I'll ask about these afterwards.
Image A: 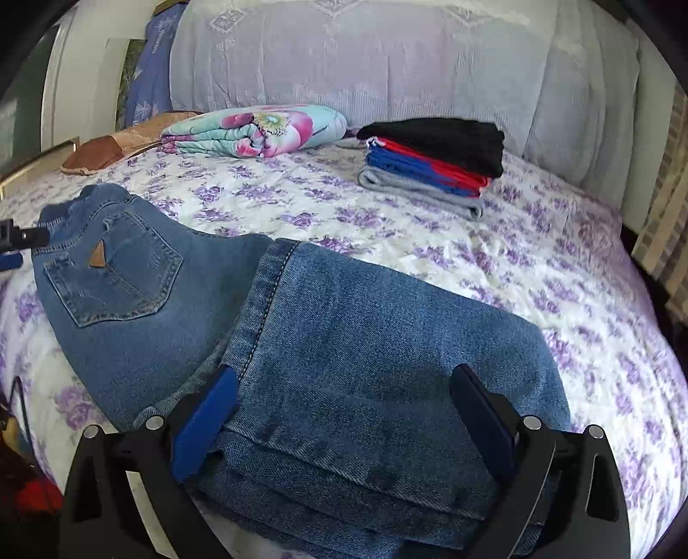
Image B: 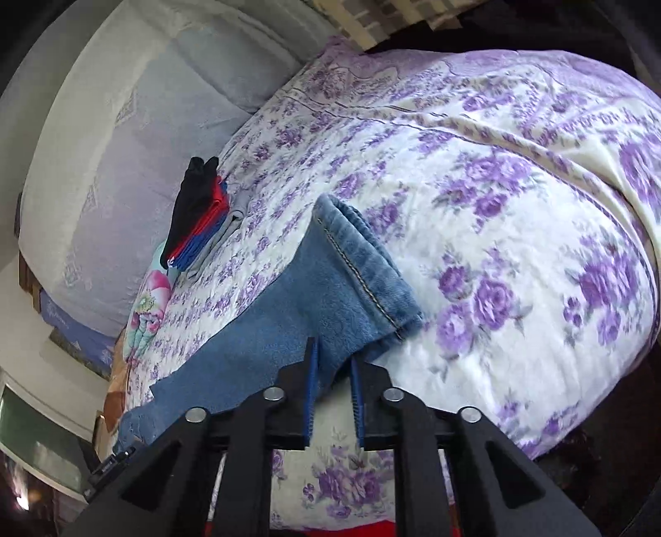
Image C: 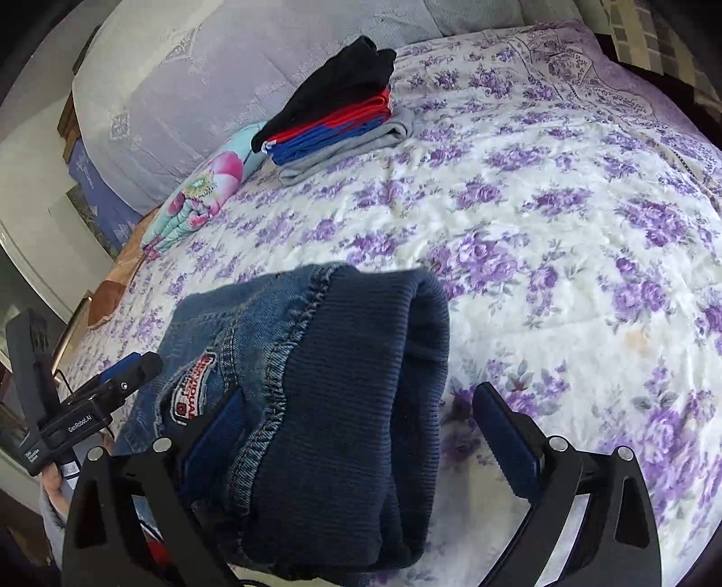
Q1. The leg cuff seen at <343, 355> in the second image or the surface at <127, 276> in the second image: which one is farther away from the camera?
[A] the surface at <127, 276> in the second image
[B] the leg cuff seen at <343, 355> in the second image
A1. [A]

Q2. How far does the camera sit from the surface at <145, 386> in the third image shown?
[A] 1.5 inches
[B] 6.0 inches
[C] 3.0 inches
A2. [B]

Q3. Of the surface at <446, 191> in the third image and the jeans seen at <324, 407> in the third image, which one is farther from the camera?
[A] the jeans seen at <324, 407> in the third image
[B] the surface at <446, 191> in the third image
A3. [B]

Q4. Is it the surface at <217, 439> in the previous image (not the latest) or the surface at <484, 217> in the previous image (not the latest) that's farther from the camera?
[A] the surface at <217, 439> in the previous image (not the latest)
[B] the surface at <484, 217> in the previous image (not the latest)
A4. [B]

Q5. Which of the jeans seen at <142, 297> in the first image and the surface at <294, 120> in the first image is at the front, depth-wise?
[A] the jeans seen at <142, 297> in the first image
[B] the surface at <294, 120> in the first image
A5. [A]

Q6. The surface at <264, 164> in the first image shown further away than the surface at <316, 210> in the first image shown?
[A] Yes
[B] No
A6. [A]

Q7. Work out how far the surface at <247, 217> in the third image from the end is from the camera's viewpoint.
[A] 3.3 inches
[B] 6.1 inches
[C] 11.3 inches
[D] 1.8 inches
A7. [C]

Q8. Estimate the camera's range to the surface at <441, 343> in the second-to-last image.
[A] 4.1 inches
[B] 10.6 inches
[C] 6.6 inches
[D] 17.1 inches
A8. [A]

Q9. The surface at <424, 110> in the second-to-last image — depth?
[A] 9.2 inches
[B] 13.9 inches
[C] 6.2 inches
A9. [A]

